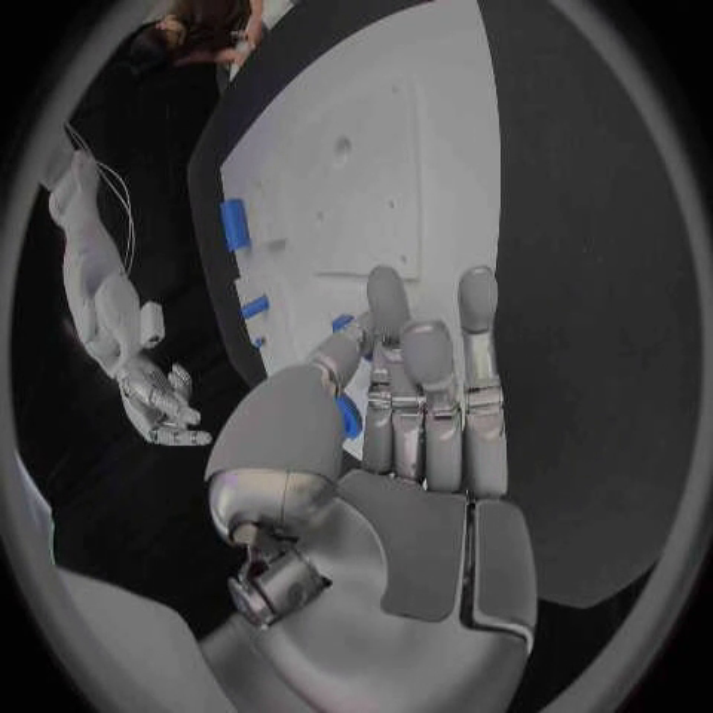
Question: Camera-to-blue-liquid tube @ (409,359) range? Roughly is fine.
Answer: Not in frame.

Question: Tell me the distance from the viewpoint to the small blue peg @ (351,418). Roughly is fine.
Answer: ~10 inches.

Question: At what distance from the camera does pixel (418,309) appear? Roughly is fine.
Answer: ~6 inches.

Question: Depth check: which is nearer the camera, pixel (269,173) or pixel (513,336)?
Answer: Pixel (513,336).

